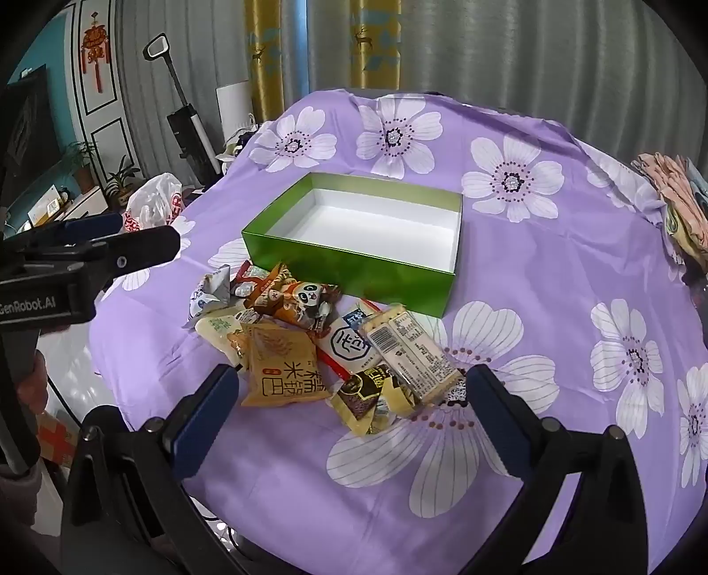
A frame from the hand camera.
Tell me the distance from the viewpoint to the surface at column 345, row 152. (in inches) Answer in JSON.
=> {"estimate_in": 26.1}
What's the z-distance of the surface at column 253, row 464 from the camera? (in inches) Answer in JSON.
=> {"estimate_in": 7.6}
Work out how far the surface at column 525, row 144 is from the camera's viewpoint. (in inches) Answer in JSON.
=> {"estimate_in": 18.0}
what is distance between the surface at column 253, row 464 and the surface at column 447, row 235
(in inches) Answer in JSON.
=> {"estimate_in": 16.4}
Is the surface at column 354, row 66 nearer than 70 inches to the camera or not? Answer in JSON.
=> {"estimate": true}
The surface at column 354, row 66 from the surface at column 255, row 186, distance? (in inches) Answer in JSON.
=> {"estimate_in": 29.4}
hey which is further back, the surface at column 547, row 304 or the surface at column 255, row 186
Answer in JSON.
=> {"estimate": "surface at column 255, row 186"}
